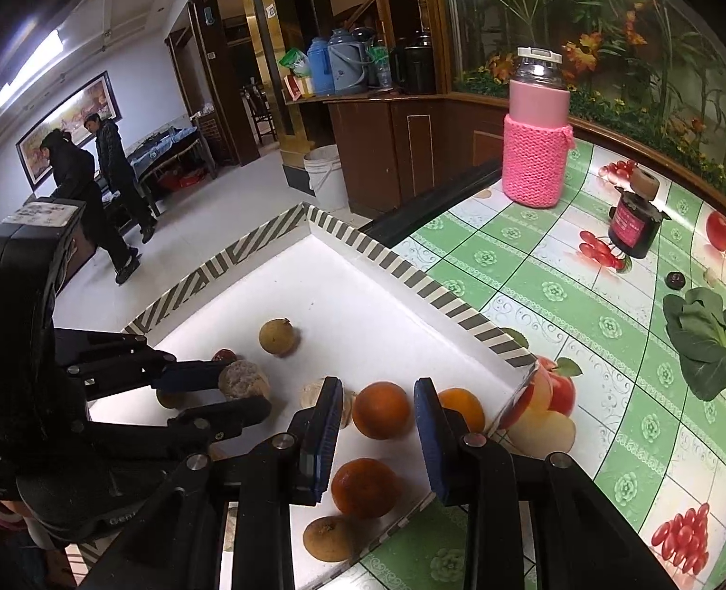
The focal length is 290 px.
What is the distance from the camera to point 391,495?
0.11m

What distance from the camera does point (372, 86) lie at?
3.854ft

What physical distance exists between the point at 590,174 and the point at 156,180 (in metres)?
4.01

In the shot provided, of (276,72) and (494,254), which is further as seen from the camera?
(276,72)

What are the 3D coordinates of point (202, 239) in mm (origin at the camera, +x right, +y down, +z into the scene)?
(-1216, -430, 1954)

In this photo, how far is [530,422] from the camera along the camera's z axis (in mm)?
141

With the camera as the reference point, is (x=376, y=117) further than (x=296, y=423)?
Yes

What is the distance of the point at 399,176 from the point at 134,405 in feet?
4.54

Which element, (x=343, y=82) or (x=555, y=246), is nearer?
(x=555, y=246)

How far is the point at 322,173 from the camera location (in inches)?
65.11

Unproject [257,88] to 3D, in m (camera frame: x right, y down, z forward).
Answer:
(-1.569, -3.025, 3.279)

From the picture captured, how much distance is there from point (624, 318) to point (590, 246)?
0.10m

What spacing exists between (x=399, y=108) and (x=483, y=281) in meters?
1.17

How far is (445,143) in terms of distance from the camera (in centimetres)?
117.2

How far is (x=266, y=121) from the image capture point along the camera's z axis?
11.794 feet

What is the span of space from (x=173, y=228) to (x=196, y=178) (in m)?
1.24

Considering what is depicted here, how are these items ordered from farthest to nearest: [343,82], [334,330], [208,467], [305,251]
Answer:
[343,82], [305,251], [334,330], [208,467]

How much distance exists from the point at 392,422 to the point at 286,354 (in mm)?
91

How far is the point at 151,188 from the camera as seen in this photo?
2.76 meters

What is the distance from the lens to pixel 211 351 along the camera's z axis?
0.20m

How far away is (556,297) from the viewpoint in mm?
198

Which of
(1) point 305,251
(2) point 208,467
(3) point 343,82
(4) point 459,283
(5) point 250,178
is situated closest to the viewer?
(2) point 208,467

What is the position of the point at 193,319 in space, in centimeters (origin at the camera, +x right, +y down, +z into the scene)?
(-14.6, 2.0, 22.1)
